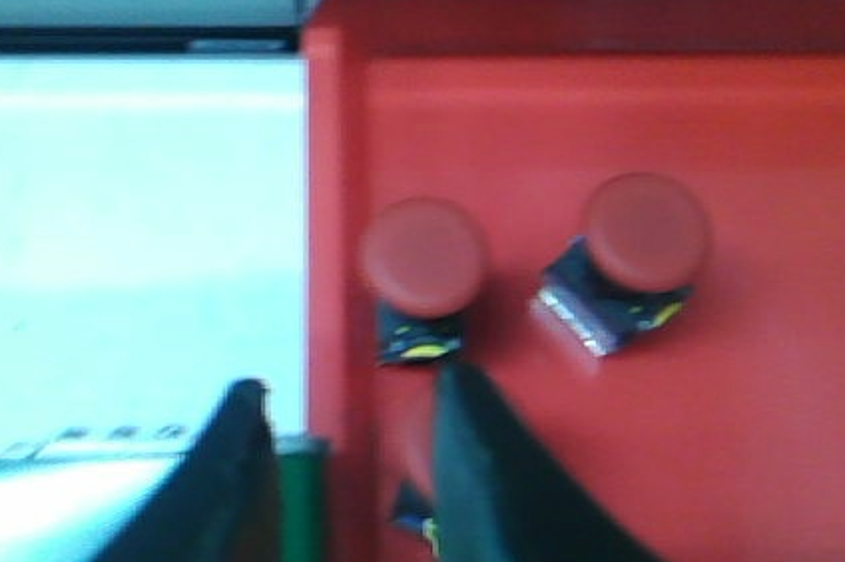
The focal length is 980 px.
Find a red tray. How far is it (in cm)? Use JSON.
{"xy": [788, 441], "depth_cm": 33.9}
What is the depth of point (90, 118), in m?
0.402
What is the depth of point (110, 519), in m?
0.267
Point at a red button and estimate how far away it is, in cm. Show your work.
Pixel: (646, 228)
Endpoints: (584, 233), (708, 233)
Apparent size = 708 - 584 = 124 px
True size ≈ 3.6 cm
Distance = focal length × true size / apparent size = 980 × 3.6 / 124 = 28.5 cm
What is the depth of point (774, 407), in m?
0.344
